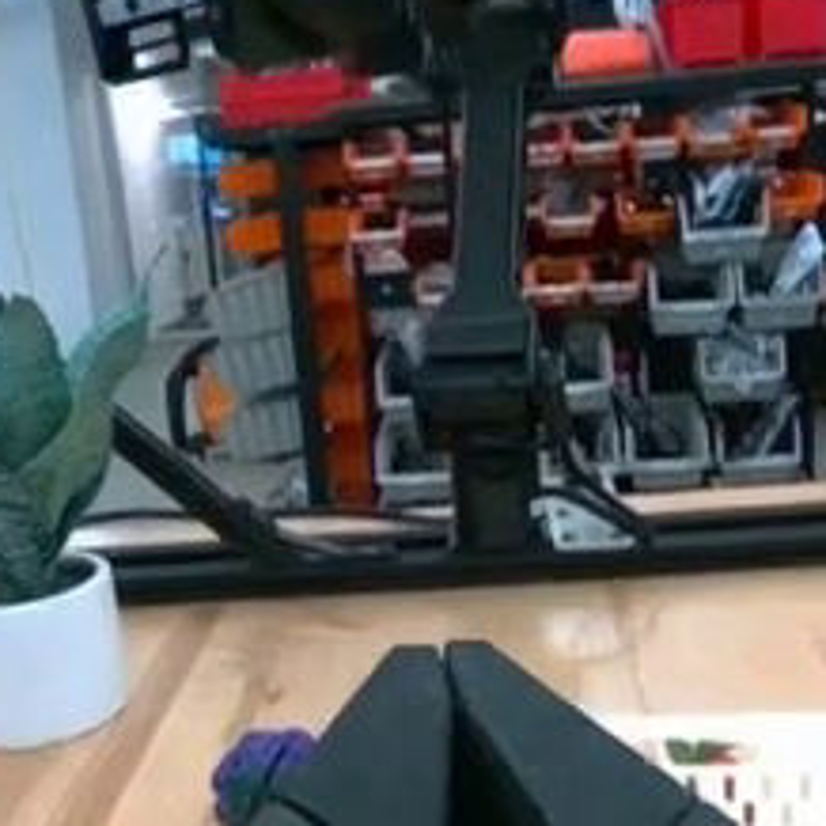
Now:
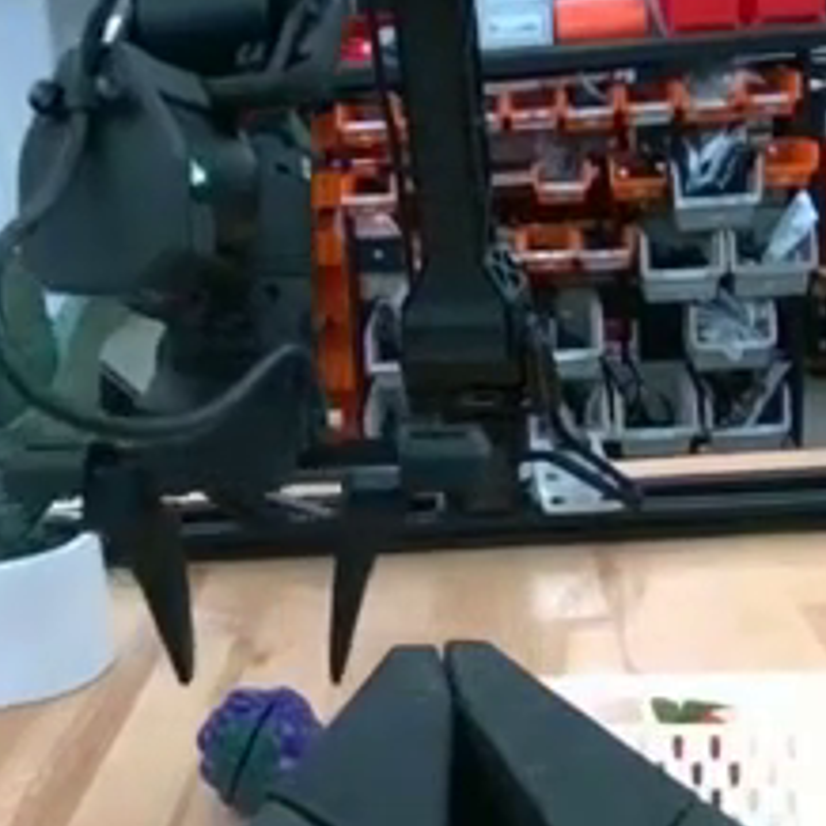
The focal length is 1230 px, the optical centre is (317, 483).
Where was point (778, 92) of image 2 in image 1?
[783, 125]
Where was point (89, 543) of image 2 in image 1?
[101, 584]
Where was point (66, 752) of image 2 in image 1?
[80, 794]
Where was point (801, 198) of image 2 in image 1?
[808, 230]
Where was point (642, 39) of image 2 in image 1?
[646, 75]
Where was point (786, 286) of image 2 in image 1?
[795, 317]
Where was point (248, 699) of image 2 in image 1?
[261, 740]
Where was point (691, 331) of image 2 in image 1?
[700, 363]
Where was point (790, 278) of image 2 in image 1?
[798, 310]
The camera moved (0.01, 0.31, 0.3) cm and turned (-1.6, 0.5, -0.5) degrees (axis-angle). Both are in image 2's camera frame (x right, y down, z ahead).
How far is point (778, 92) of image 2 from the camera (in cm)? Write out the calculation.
In image 1: (783, 125)
Lens distortion: small
Corrected for the turn = (783, 125) rotated by (1.6, -0.5, 0.5) degrees = (778, 93)
Disparity in y = 93 - 92 = 1 px, too small to triangulate
Estimated depth ~ 214.6 cm
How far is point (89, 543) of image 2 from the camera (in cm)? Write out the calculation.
In image 1: (101, 584)
Lens distortion: small
Corrected for the turn = (101, 584) rotated by (1.6, -0.5, 0.5) degrees = (90, 548)
Disparity in y = 548 - 543 = 5 px, too small to triangulate
Estimated depth ~ 61.8 cm
